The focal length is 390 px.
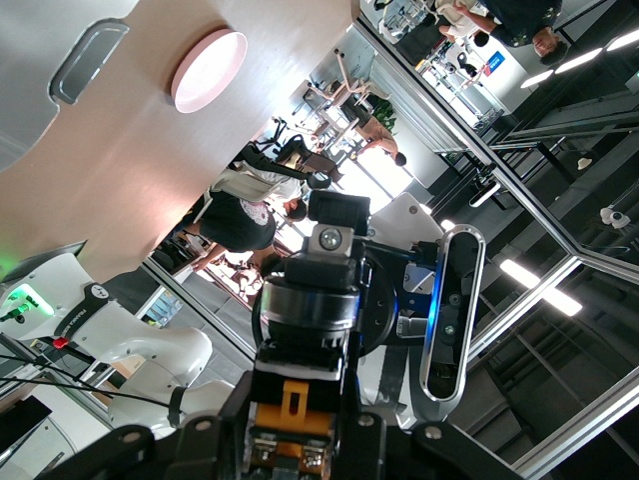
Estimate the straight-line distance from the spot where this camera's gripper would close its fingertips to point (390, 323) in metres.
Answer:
0.099

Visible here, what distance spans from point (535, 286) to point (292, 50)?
108.0cm

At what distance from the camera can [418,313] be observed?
28.2 cm

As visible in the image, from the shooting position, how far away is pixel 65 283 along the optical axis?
77.1 cm

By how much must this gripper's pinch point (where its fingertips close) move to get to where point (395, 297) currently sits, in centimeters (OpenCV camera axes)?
(5.7, -2.8, 8.5)

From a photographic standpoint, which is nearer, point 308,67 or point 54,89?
point 54,89

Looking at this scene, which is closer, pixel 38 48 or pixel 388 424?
pixel 388 424

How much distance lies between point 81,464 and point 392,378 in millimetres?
291

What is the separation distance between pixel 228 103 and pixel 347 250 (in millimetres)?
895

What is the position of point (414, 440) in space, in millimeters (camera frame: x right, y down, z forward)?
(26, 55, 108)

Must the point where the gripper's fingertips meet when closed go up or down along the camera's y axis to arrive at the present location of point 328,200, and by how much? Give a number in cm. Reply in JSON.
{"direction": "up", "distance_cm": 8.1}

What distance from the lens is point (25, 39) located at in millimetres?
201

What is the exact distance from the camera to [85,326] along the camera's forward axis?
2.507 feet

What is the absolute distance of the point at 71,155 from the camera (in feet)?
1.918

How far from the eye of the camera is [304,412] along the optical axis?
0.123m

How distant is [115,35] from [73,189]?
0.520m

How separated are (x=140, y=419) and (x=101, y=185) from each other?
1.501 ft

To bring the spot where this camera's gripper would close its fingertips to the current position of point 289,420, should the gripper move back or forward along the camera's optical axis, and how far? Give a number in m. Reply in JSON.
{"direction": "back", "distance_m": 0.040}

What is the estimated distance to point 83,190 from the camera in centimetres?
69.9

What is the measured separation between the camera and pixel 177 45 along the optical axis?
0.588m

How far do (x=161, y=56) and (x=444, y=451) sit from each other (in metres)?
0.646

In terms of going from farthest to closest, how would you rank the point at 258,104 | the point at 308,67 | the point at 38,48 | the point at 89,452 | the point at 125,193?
the point at 308,67, the point at 258,104, the point at 125,193, the point at 38,48, the point at 89,452

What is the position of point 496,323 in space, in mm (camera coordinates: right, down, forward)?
(606, 275, 1340)

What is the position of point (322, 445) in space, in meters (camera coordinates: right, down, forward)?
(0.000, 0.065, 0.124)

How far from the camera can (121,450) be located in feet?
0.336

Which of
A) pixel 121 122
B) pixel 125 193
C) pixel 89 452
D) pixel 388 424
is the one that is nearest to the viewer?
pixel 89 452

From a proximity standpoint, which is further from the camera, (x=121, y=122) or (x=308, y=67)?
(x=308, y=67)
